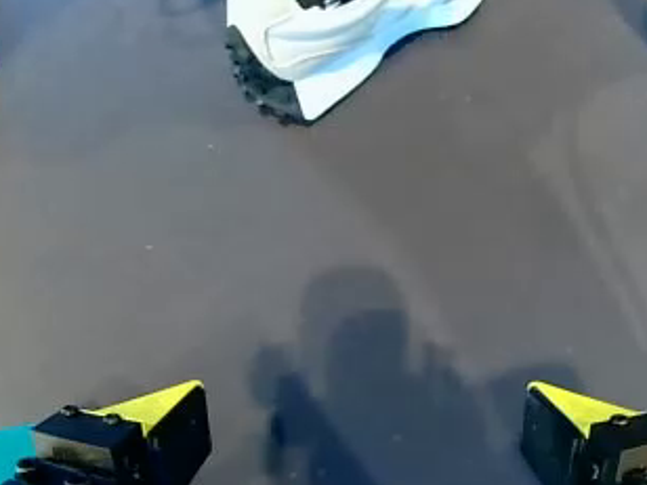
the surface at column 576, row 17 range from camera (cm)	32.4
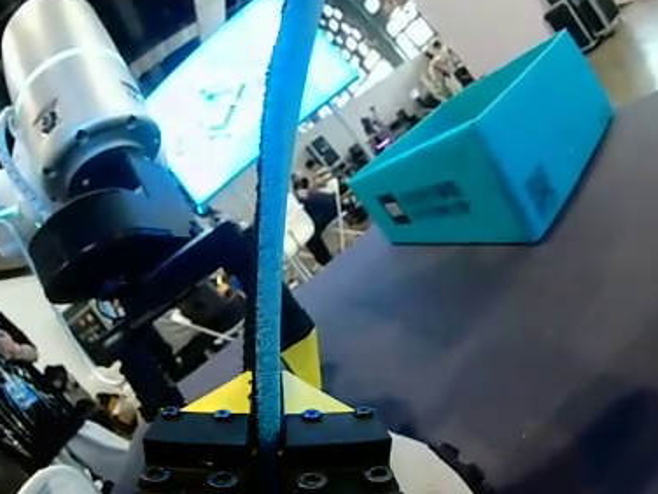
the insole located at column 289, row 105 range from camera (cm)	7.0
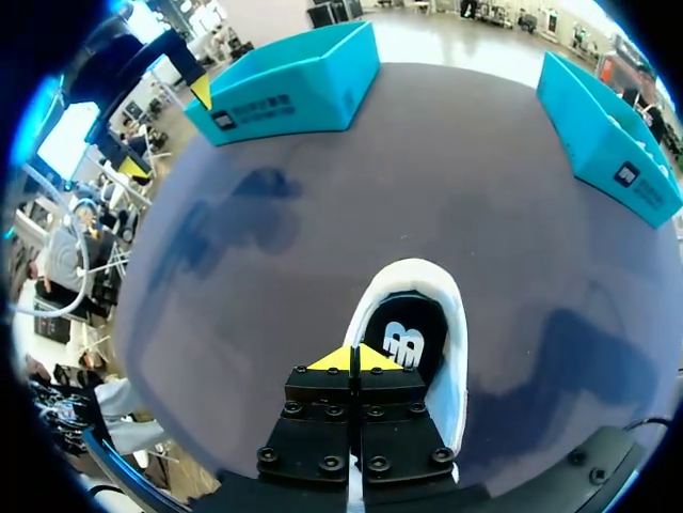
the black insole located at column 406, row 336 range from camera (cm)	13.9
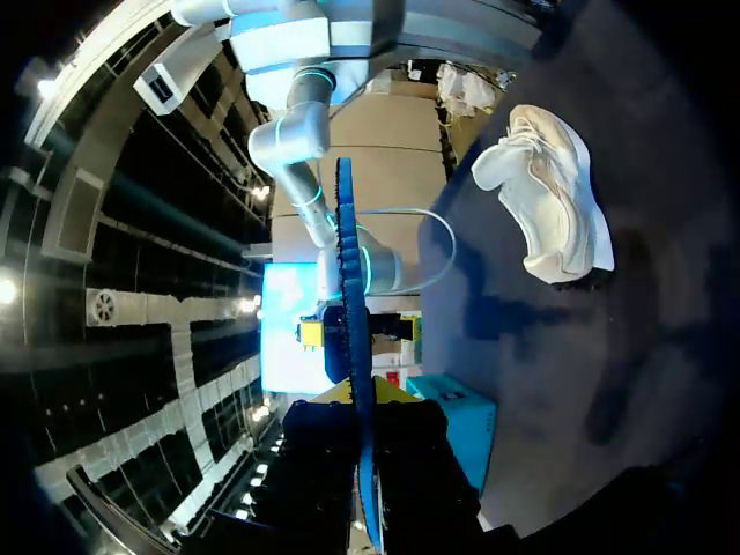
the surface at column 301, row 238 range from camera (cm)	224.3
